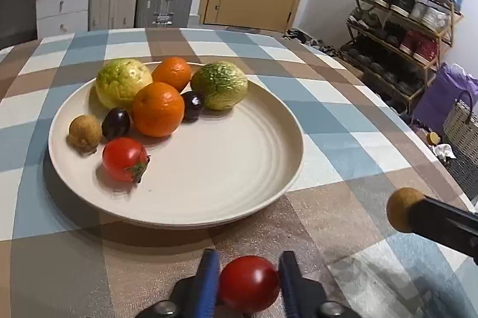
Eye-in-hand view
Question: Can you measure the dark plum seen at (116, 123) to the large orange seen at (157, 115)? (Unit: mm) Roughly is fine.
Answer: Roughly 33 mm in a straight line.

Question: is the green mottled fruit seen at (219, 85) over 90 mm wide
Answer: no

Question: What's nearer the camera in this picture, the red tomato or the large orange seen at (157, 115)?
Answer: That's the red tomato.

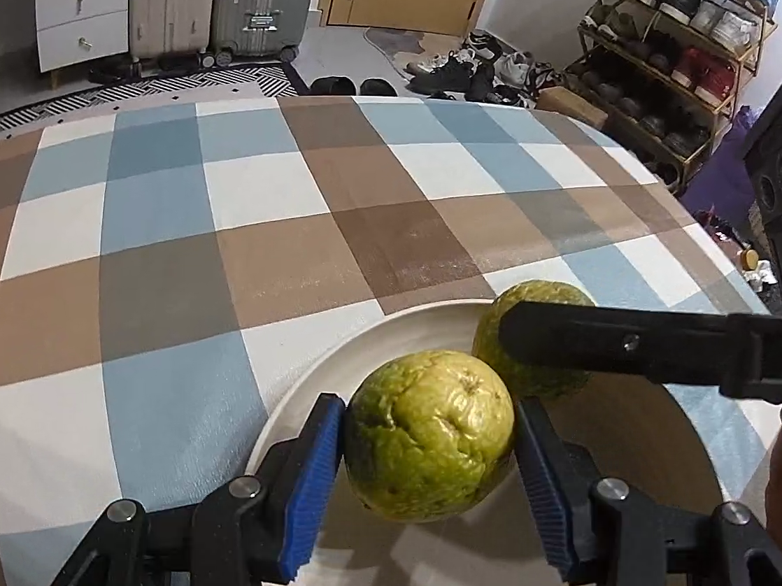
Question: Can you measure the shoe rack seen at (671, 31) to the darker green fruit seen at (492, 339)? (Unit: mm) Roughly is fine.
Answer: Roughly 1667 mm in a straight line.

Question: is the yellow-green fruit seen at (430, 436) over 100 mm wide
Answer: no

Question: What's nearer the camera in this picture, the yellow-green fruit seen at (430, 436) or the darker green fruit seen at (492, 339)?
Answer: That's the yellow-green fruit.

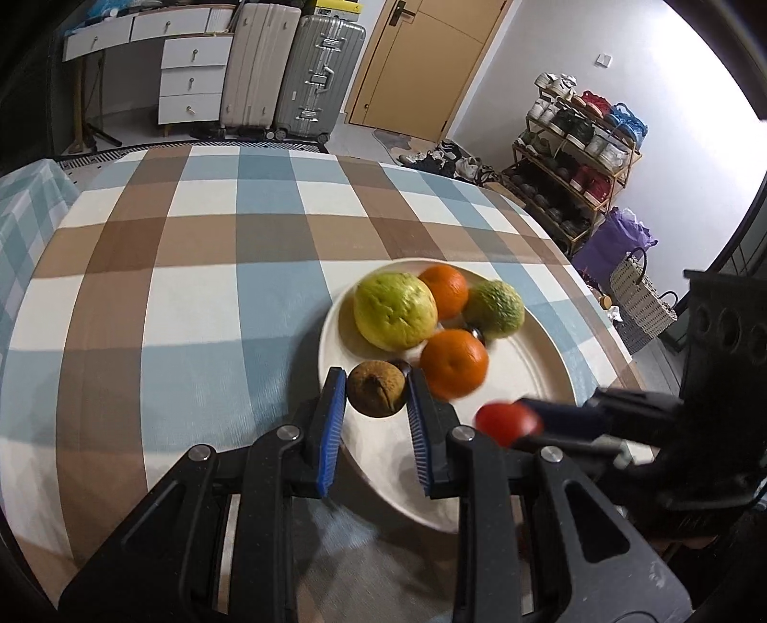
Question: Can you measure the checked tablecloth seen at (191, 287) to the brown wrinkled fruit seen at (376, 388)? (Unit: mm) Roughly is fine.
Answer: Roughly 145 mm in a straight line.

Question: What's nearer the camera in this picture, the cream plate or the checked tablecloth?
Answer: That's the checked tablecloth.

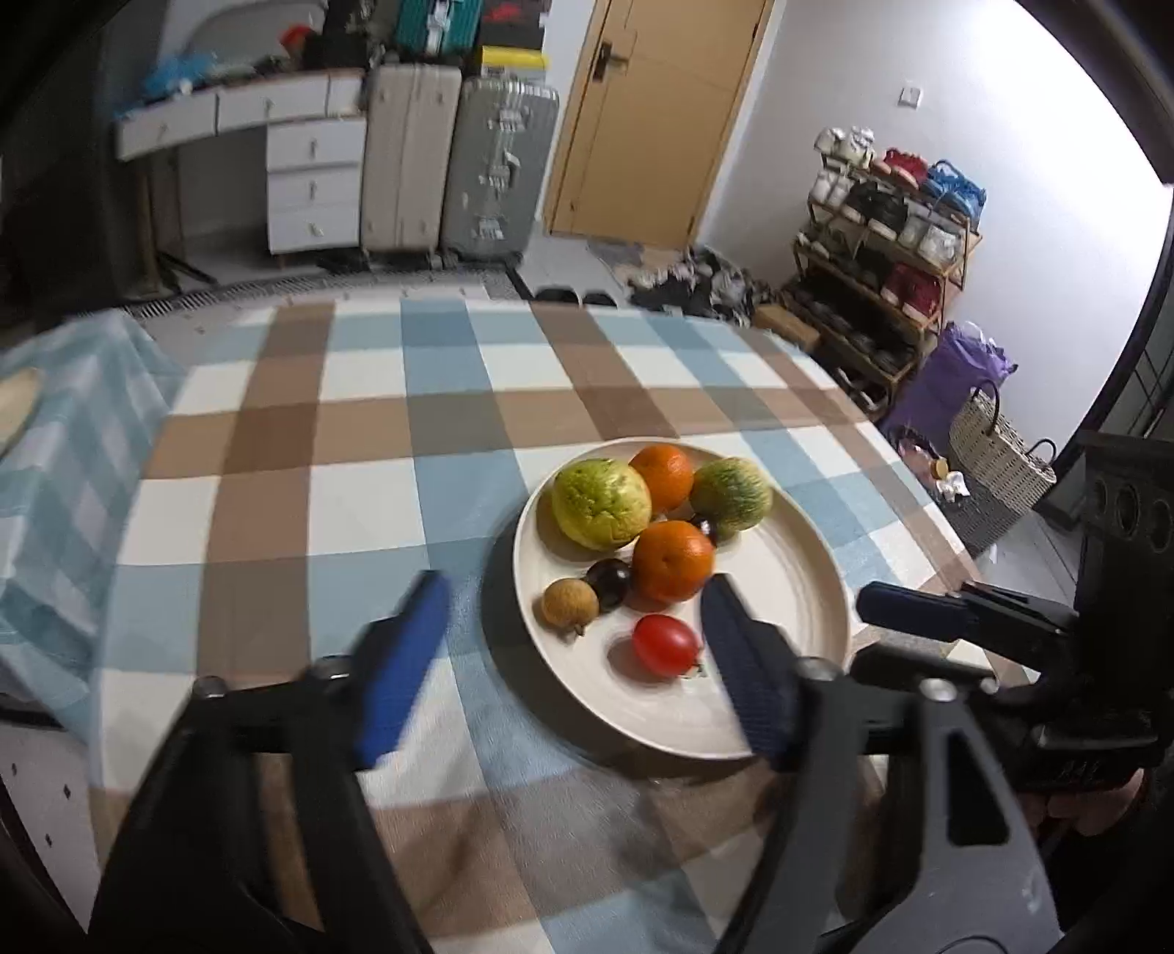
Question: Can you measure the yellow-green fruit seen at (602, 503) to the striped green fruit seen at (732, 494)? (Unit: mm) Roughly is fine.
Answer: Roughly 83 mm in a straight line.

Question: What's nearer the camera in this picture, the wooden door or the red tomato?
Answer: That's the red tomato.

